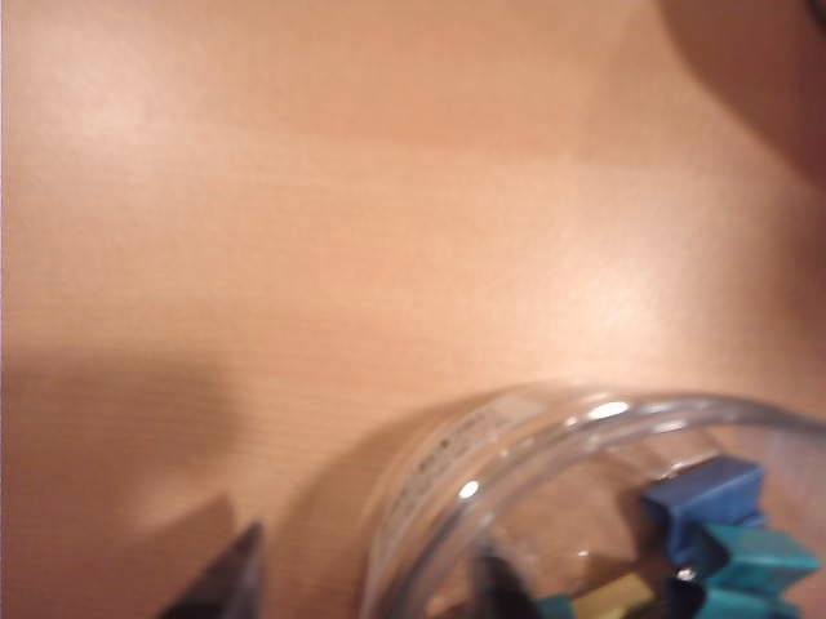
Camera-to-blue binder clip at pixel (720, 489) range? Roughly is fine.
5 inches

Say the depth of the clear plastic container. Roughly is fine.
6 inches

